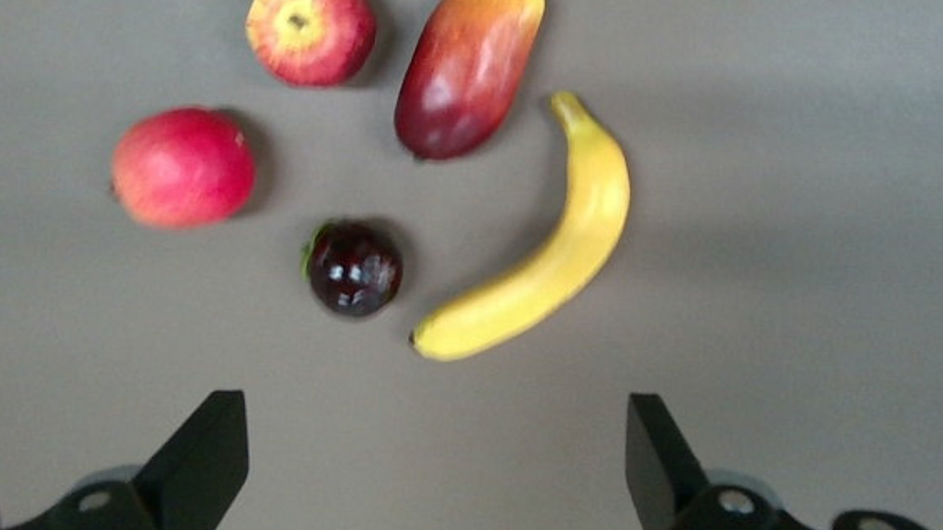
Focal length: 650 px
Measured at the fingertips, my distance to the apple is 10.0 inches.
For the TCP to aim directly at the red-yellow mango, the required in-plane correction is 0.2 inches right and 4.4 inches up.
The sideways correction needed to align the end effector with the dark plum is 2.5 inches left.
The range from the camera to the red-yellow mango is 14.1 inches.
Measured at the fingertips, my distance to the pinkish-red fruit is 10.7 inches.
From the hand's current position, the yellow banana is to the right.
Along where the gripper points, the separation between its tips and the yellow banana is 9.2 inches.
